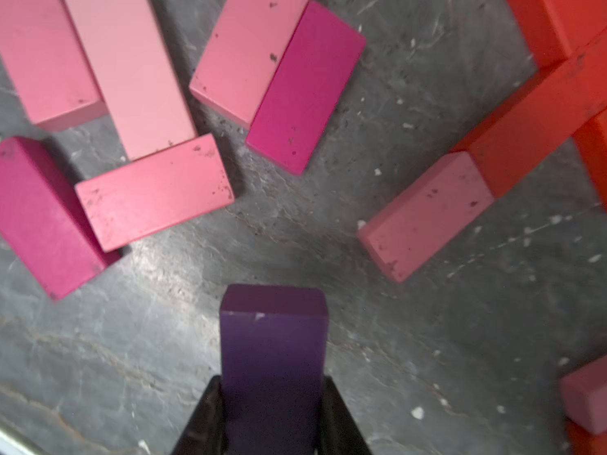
* **the surface at x=466, y=25 depth value:** 14.6 cm
* **the surface at x=386, y=262 depth value:** 13.7 cm
* **the surface at x=378, y=129 depth value:** 14.4 cm
* **the surface at x=402, y=381 depth value:** 16.7 cm
* **the surface at x=594, y=187 depth value:** 17.6 cm
* **the surface at x=402, y=419 depth value:** 17.1 cm
* **camera-to-surface at x=231, y=52 distance:** 11.2 cm
* **distance the surface at x=402, y=381 to the surface at x=594, y=187:** 15.0 cm
